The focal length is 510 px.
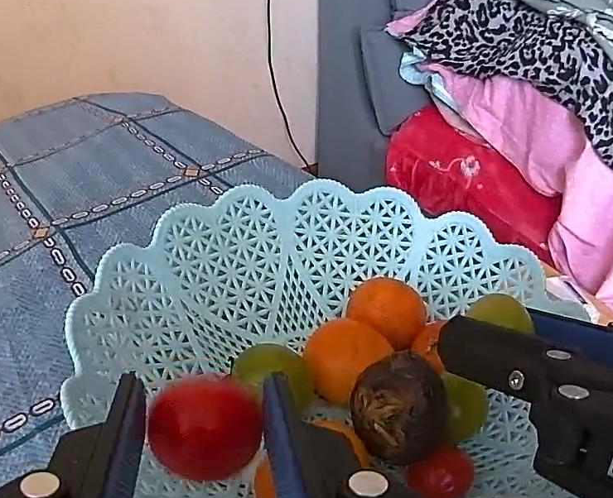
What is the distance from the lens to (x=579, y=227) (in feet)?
3.519

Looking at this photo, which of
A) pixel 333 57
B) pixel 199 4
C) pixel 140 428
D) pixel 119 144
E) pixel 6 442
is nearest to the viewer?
pixel 140 428

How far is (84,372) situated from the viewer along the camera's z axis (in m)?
0.159

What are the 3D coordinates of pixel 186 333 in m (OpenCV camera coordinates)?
(-0.054, 0.039, 0.225)

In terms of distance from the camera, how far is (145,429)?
110mm

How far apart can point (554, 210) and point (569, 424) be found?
1.233 metres

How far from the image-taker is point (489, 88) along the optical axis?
122.5 centimetres

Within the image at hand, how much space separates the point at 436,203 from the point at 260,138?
0.587 m

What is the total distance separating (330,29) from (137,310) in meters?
1.467

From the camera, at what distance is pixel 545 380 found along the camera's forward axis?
0.111 m

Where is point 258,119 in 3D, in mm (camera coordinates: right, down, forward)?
(-140, -402, 1543)

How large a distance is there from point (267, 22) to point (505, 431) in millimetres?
1412

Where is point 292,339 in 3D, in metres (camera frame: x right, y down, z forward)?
(-0.007, 0.045, 0.251)

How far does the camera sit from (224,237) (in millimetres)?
254

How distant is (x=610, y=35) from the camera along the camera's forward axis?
3.221 feet

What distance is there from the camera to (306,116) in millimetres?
1672

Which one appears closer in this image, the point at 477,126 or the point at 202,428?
the point at 202,428

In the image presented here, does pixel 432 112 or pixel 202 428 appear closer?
pixel 202 428

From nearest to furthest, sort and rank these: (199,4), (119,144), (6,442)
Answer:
(6,442) → (119,144) → (199,4)

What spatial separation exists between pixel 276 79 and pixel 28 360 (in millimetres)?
1408

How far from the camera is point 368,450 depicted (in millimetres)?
174

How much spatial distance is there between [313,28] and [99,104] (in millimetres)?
1168

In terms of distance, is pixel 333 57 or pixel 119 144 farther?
pixel 333 57
